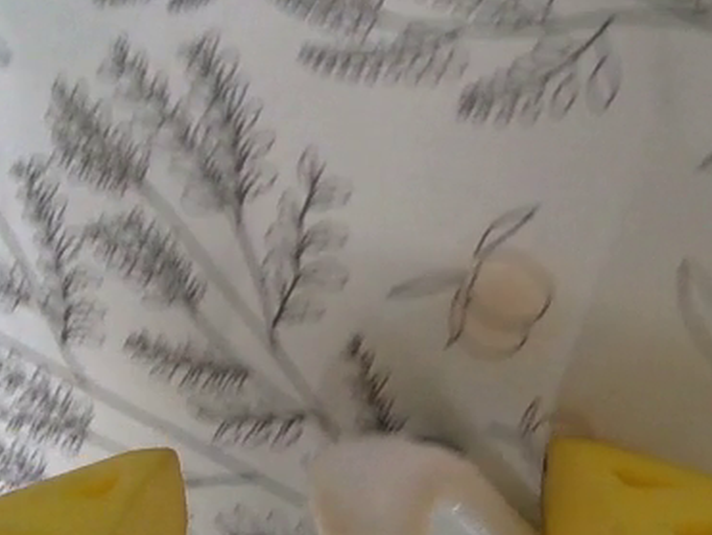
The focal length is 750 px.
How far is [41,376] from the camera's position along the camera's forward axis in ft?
0.357

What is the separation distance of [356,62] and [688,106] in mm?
35

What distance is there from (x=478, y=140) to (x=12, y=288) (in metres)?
0.067

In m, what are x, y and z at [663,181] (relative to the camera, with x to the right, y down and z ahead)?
(0.033, -0.009, 0.079)

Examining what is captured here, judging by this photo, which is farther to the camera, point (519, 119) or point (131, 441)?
point (131, 441)

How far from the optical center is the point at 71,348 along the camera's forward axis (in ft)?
0.346

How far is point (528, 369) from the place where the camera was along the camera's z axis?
0.299 feet

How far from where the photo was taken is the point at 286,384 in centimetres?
10.0

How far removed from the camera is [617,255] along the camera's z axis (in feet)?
0.272

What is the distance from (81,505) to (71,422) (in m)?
0.036

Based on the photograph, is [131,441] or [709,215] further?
[131,441]

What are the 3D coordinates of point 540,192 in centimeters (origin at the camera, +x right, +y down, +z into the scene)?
(2.0, -0.8, 8.2)

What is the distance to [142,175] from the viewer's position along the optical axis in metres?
0.092

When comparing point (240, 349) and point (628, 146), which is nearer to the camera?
point (628, 146)

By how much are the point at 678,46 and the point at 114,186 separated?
6.7cm

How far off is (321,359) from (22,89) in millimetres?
51

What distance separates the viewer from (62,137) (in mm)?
93

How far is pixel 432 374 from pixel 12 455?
2.65 inches

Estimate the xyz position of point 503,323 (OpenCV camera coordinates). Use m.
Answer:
(0.017, 0.006, 0.089)

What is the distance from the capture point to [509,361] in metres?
0.091

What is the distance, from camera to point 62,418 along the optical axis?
0.111m
